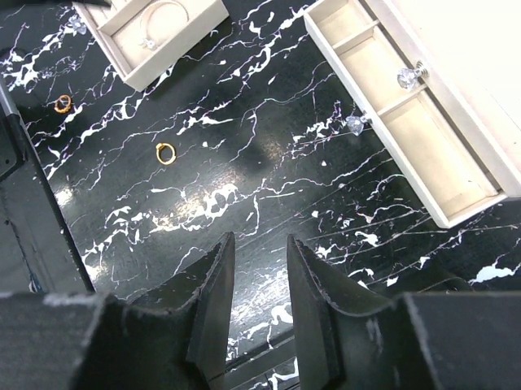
Input: What left-right shift would put the TCP in line with the drawer box at x=116, y=28?
Output: Left: 17.0 cm.
